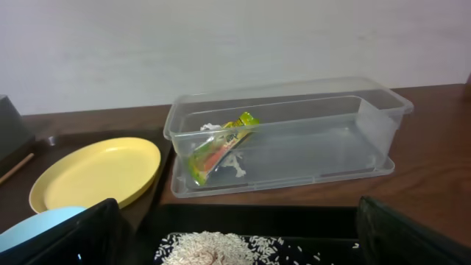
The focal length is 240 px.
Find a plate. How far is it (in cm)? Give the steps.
Position in the image: (108, 169)
Edge pixels: (39, 177), (156, 170)
Size in pixels = √((156 − 39)² + (177 − 170)²) = 117 px
Physical size ≈ 18.3 cm
Depth = focal length × physical size / size in pixels = 240 × 18.3 / 117 = 37.5 cm
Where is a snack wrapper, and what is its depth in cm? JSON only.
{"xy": [210, 153], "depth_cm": 33.4}
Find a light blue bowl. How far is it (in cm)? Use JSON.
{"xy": [41, 221], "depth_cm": 25.9}
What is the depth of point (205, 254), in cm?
25.2
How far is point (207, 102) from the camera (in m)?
0.385
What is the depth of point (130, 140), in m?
0.441
